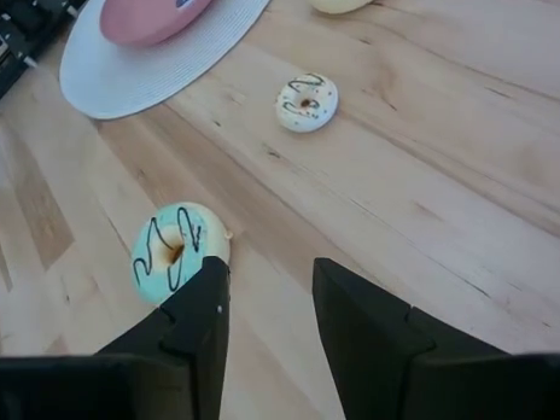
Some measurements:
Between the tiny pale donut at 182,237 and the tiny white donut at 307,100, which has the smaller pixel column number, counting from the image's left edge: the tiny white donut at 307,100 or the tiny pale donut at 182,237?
the tiny pale donut
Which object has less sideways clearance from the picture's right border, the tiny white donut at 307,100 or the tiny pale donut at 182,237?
the tiny white donut
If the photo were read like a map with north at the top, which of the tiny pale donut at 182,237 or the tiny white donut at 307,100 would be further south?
the tiny pale donut
